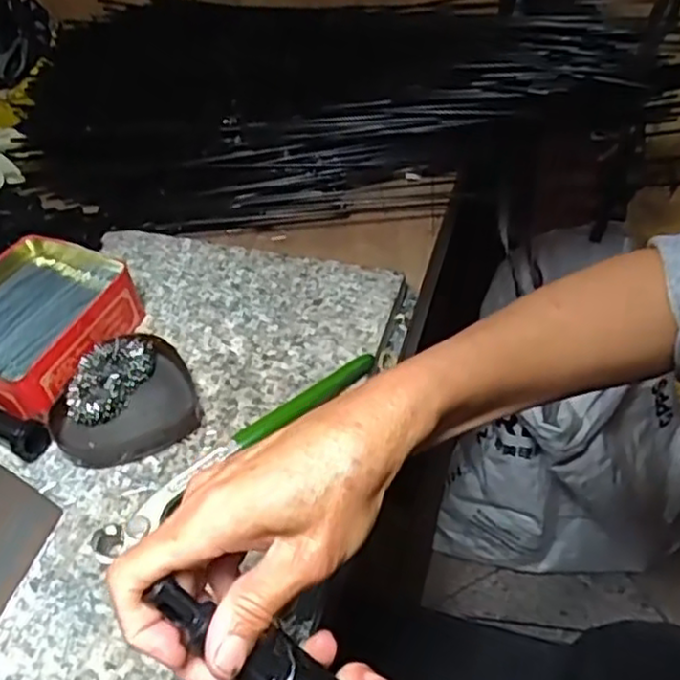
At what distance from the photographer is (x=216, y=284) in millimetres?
536

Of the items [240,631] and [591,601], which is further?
[591,601]

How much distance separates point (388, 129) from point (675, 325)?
1.190 ft

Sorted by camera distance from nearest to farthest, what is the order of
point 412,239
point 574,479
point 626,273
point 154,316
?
1. point 626,273
2. point 154,316
3. point 412,239
4. point 574,479

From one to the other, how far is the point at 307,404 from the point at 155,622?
19.3 centimetres

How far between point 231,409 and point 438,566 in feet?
2.613

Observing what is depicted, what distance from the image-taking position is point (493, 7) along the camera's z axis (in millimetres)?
656

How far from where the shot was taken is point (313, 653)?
0.991ft

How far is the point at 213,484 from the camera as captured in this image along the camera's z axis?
0.878 feet

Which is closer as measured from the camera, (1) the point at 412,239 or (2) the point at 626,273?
(2) the point at 626,273

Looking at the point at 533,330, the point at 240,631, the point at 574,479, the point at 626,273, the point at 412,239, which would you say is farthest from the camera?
the point at 574,479

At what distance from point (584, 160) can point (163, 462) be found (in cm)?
109.3

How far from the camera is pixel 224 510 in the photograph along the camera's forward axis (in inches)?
10.20

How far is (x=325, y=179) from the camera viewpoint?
0.627 meters

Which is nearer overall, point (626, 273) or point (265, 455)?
point (265, 455)

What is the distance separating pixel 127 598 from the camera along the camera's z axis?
262 millimetres

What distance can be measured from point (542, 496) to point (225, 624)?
83.5 cm

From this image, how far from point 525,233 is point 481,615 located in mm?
660

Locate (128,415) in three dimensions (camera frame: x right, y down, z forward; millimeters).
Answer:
(-138, 49, 458)

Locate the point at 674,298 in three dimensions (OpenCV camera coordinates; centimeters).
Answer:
(15.5, -1.9, 33.8)

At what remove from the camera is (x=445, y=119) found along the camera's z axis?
61.9 cm

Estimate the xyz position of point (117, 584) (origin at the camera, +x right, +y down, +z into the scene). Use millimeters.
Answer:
(-82, 90, 261)

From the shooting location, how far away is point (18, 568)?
0.388m
